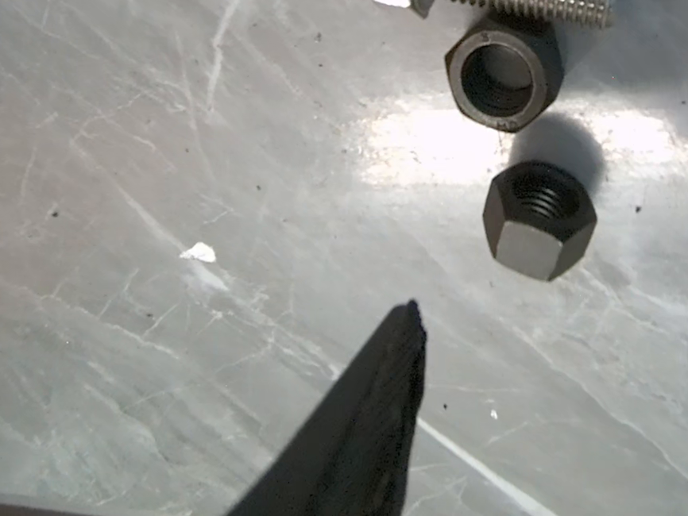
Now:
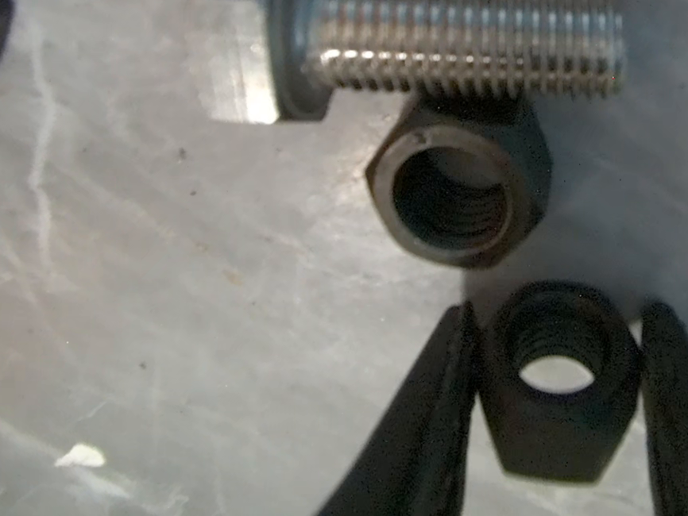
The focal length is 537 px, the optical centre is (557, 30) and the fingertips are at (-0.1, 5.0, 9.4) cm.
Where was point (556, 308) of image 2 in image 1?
[547, 179]
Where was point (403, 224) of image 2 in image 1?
[464, 93]
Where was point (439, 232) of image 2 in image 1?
[484, 104]
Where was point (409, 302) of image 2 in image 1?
[453, 160]
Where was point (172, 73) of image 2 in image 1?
out of view
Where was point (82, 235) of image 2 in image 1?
[239, 84]
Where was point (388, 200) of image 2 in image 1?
[457, 76]
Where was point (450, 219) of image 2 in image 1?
[491, 97]
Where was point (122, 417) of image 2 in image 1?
[236, 226]
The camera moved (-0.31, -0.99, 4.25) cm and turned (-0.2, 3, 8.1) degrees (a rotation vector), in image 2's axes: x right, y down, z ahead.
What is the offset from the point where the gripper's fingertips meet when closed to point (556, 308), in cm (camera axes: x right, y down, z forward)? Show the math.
Match in image 1: (547, 179)
Lens distortion: small
With the camera's turn undone = (547, 179) rotated by (0.2, -3, -8.1) degrees = (540, 179)
Shift in y = 179 - 308 = -129 px
Pixels from centre = 179 - 30 = 149 px
Depth = (focal length * move down - pixels from centre * move ahead) / shift = (537 * (-0.99) - 149 * 4.25) / (-129) = (-531.63 - 633.25) / (-129) = -1164.88 / (-129) = 9.0 cm
Right of the camera: about 0.0 cm
Down from the camera: about 4.4 cm
From the fingertips = (right, down, depth) - fingertips = (0.0, 4.4, 9.0) - (-0.1, 5.0, 9.4) = (0.1, -0.6, -0.4) cm
Between the fingers? yes
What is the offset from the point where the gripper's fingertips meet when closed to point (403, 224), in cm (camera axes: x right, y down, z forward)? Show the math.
Match in image 1: (464, 93)
Lens distortion: small
With the camera's turn undone = (464, 93) rotated by (0.2, -3, -8.1) degrees = (445, 106)
Shift in y = 106 - 224 = -118 px
Pixels from centre = 106 - 30 = 76 px
Depth = (focal length * move down - pixels from centre * move ahead) / shift = (537 * (-0.99) - 76 * 4.25) / (-118) = (-531.63 - 323) / (-118) = -854.63 / (-118) = 7.2 cm
Right of the camera = (x - centre x) * depth / focal length = (403 - 557) * 7.2 / 537 = -2.1 cm
Down from the camera = (y - centre y) * depth / focal length = (224 - 30) * 7.2 / 537 = 2.6 cm
From the fingertips = (right, down, depth) - fingertips = (-2.1, 2.6, 7.2) - (-0.1, 5.0, 9.4) = (-2.0, -2.4, -2.2) cm
Between the fingers? no
